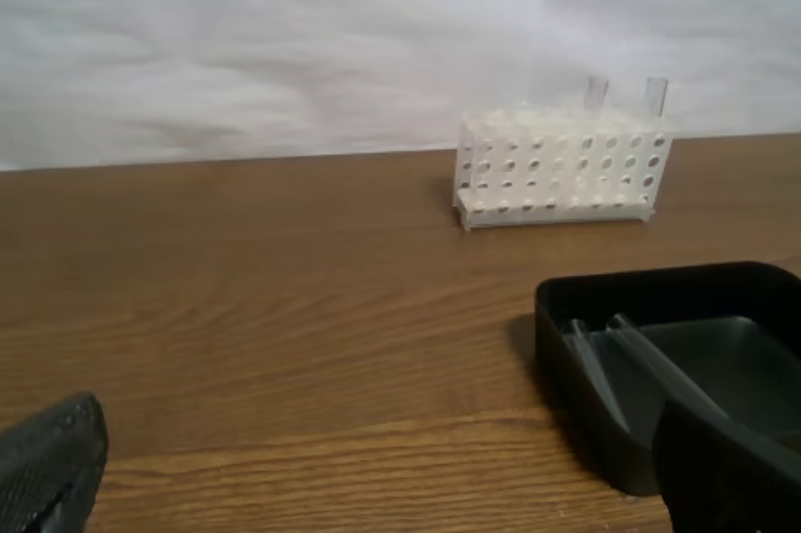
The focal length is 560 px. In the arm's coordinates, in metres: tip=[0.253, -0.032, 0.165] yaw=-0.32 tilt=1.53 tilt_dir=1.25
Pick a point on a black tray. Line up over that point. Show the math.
Black tray: at (794, 368)
Where the gripper would land: below the picture
Offset right in the picture ≈ 0.261 m
Offset up in the picture ≈ 0.204 m
Picture right, in the arm's axes = (cos(yaw), sin(yaw)) = (cos(-0.32), sin(-0.32)) = (0.949, -0.315)
Picture up, in the arm's axes = (-sin(yaw), cos(yaw)) = (0.315, 0.949)
Move = offset right · picture right + offset up · picture up = 0.261 · (0.949, -0.315) + 0.204 · (0.315, 0.949) = (0.312, 0.111) m
New position = tip + move = (0.253, -0.032) + (0.312, 0.111) = (0.565, 0.079) m
Distance to move = √(0.312² + 0.111²) = 0.331 m
Lined up to begin with (within 0.02 m)? 0.331 ≥ 0.02, so no
